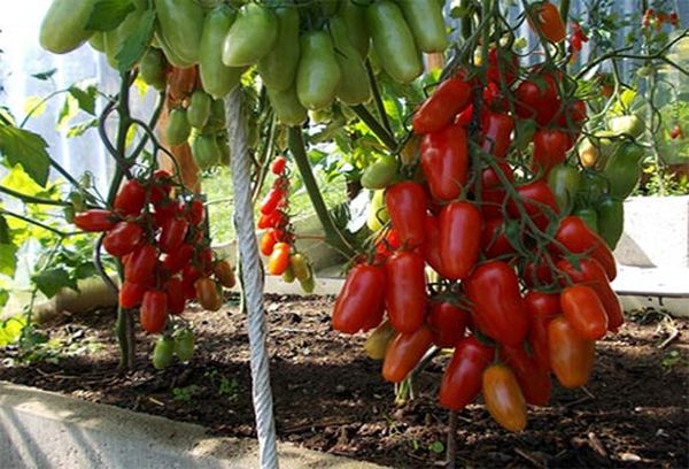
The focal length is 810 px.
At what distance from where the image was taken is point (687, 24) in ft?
15.8

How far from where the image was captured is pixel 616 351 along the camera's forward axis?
1703 mm

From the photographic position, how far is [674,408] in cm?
134

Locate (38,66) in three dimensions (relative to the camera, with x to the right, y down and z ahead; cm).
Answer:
(-112, -61, 296)

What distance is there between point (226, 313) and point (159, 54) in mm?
1145

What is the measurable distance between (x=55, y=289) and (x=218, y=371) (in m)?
0.47

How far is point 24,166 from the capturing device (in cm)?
126

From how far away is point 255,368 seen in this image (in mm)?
825

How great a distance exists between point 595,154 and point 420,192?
40 cm

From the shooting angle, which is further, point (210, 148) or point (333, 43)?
point (210, 148)

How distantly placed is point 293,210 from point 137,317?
1.60 metres

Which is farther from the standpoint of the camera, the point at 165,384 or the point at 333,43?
the point at 165,384

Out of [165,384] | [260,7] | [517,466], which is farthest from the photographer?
[165,384]

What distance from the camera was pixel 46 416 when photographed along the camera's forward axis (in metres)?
1.41

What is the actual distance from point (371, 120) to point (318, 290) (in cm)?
152

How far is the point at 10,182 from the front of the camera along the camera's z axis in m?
1.96

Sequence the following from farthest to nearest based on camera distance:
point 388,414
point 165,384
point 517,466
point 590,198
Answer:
point 165,384 > point 388,414 > point 517,466 > point 590,198

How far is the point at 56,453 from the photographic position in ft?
4.55

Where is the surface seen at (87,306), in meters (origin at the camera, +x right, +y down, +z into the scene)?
(-0.75, 0.21, 2.36)

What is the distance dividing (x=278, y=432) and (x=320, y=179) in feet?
7.63

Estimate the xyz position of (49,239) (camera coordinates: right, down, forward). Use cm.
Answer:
(-79, 1, 216)

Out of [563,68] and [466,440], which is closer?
[563,68]

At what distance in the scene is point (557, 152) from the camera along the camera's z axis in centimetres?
88
